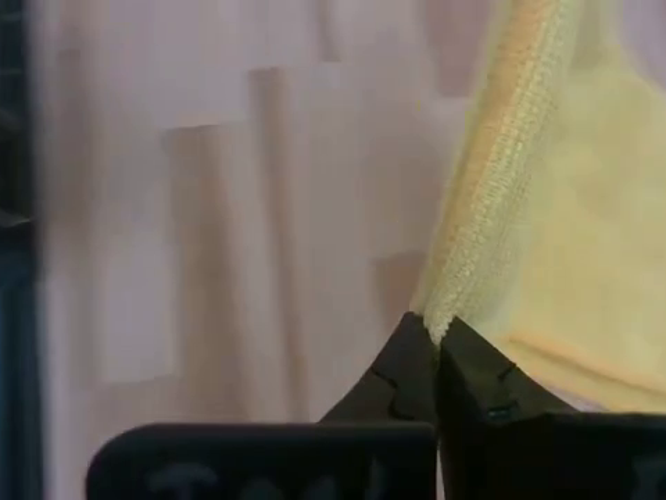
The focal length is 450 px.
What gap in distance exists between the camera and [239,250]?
7.98 inches

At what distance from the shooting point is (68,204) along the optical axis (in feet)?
0.683

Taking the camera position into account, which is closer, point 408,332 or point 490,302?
point 408,332

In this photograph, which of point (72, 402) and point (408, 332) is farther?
point (72, 402)

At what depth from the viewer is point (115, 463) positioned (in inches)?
1.48

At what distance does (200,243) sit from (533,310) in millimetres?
150

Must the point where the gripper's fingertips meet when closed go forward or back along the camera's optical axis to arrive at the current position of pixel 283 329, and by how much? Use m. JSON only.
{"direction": "forward", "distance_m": 0.088}

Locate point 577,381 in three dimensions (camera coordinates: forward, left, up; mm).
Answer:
(188, -108, -58)

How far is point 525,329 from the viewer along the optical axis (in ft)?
0.630

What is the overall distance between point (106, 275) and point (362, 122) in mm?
132

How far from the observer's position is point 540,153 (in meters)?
0.207

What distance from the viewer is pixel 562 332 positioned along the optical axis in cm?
19.1

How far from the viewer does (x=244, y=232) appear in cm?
20.4

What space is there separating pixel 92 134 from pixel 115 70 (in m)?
0.033

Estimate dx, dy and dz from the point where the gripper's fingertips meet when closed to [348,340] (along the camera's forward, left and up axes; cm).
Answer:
(8.7, 1.3, -2.0)

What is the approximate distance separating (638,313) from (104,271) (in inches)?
9.36

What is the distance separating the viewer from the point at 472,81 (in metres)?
0.214

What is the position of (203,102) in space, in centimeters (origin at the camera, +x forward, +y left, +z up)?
(21.6, 6.0, 6.9)

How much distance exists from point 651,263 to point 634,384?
5.6 centimetres

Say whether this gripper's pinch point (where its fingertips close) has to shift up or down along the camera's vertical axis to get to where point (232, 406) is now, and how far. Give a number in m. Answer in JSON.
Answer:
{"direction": "down", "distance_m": 0.046}

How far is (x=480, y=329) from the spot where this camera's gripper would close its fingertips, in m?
0.094

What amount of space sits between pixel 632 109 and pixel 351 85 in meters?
0.139

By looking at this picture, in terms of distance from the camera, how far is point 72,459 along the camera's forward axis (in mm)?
189

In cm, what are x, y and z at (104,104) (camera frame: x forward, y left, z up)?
(21.7, 10.4, 6.7)

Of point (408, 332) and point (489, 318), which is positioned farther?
point (489, 318)
